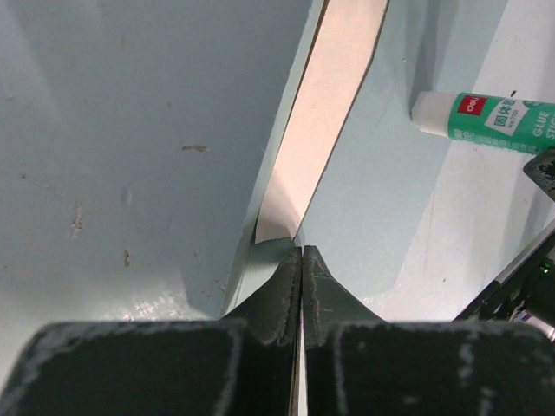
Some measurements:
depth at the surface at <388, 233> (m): 0.193
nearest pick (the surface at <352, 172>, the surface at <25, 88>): surface at <25, 88>
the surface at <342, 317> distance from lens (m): 0.079
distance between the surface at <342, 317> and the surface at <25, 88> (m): 0.084
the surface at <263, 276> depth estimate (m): 0.150
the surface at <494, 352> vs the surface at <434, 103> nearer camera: surface at <494, 352>
